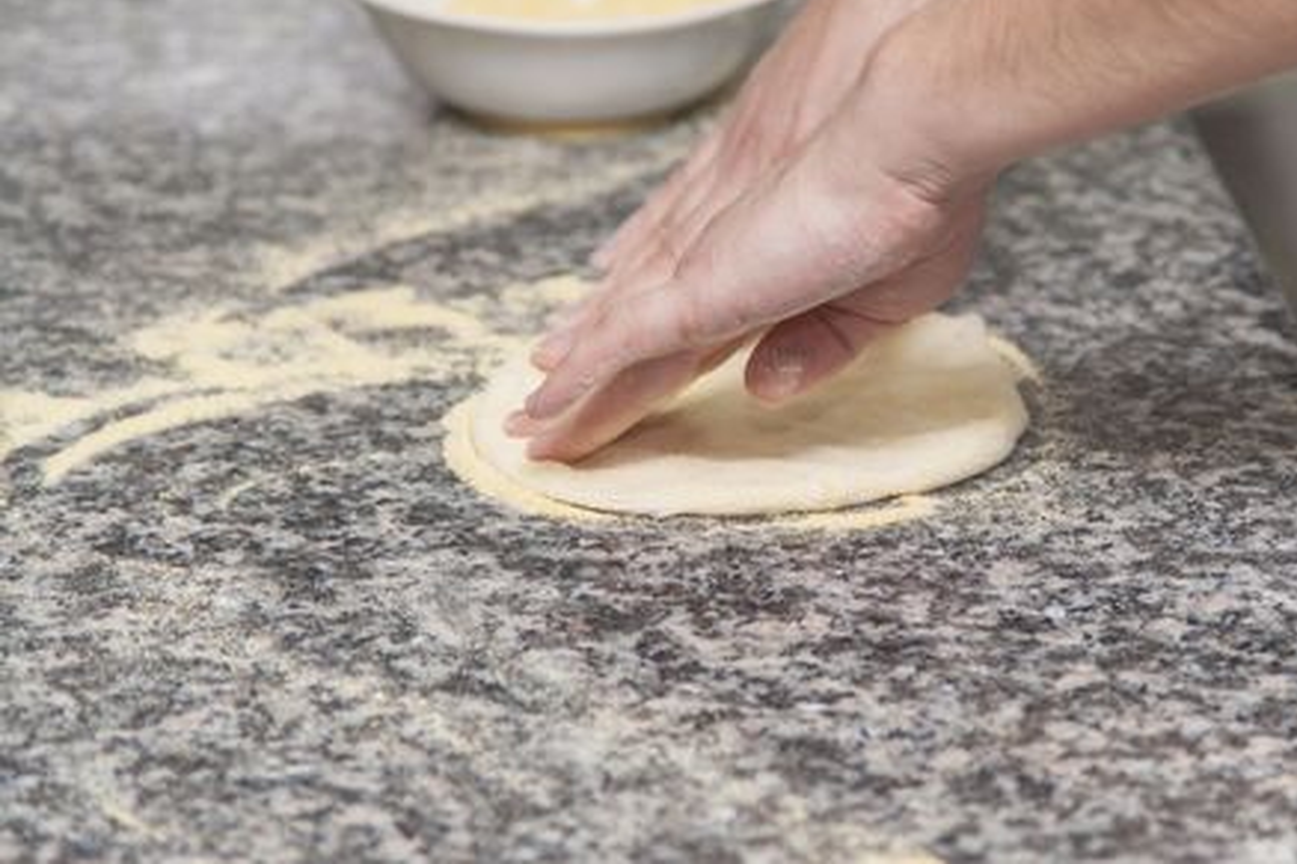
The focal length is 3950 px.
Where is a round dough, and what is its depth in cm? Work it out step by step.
Pixel: (796, 440)
Endpoints: (494, 470), (1022, 405)
Span in pixels = sqrt((1022 - 494)^2 + (470 - 405)^2) = 532 px
Physical span: about 16.8 cm
Depth = focal length * physical span / span in pixels = 3950 * 16.8 / 532 = 124.7 cm
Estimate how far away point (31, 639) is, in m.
1.138
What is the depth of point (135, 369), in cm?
129.4
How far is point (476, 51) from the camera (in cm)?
147.2
